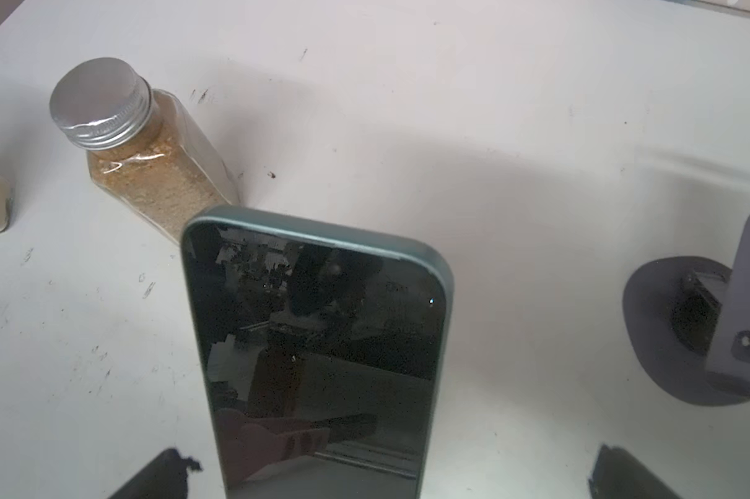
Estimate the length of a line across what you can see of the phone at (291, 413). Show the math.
True size ≈ 7.1 cm
Edge pixels: (207, 400), (430, 436)
Apparent size = √((430 − 207)² + (436 − 400)²) = 226 px
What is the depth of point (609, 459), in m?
0.09
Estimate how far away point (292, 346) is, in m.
0.11
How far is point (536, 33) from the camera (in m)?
0.35
